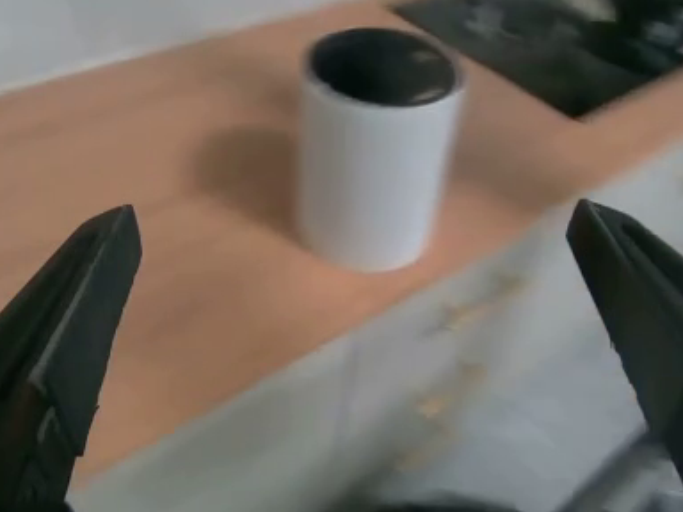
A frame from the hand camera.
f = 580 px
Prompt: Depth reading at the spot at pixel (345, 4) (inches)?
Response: 42.4 inches.

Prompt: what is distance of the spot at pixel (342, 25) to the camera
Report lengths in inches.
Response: 39.9 inches.

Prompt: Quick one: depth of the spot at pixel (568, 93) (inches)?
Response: 35.4 inches.

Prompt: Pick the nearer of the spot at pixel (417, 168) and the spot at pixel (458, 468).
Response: The spot at pixel (417, 168).

